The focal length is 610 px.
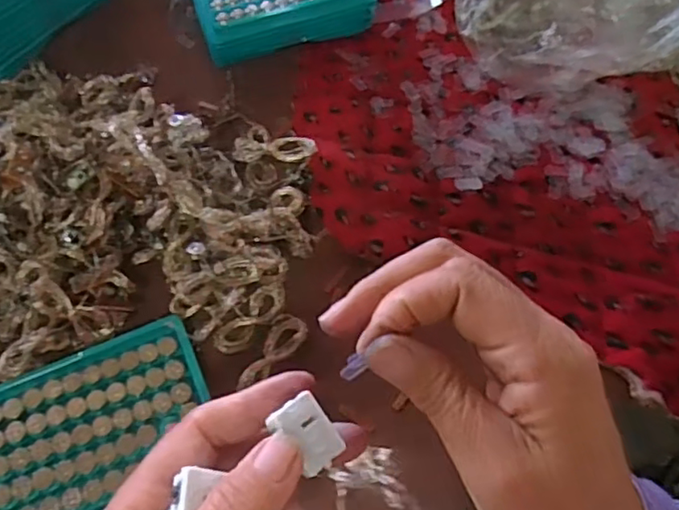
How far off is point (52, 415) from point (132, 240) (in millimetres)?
118

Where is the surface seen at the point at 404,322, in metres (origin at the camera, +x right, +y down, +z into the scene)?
(0.023, 0.025, 0.226)

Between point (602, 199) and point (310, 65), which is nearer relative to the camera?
point (602, 199)

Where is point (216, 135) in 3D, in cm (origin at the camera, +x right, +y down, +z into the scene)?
(-9.1, -8.8, 44.6)

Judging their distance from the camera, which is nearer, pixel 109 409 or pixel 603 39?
pixel 109 409

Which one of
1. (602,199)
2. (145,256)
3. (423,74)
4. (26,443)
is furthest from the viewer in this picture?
(423,74)

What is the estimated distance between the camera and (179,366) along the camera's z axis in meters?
0.354

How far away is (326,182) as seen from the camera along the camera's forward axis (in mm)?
413

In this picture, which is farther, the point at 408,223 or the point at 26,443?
the point at 408,223

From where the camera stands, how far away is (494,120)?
45.2 centimetres

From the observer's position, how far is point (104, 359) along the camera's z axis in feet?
1.161

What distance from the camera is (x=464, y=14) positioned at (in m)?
0.481

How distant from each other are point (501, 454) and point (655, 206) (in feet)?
0.916

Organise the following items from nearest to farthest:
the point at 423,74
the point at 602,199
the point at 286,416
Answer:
the point at 286,416
the point at 602,199
the point at 423,74

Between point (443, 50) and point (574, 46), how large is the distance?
0.094 meters

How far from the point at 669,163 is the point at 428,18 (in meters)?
0.211

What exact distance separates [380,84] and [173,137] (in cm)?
16.5

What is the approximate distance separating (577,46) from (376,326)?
0.310 m

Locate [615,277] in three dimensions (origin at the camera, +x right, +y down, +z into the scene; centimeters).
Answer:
(17.0, 1.4, 39.4)

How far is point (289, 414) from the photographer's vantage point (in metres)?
0.231

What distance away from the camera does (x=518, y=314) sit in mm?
215

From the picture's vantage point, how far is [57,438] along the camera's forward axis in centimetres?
33.2

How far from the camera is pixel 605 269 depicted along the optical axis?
1.309ft
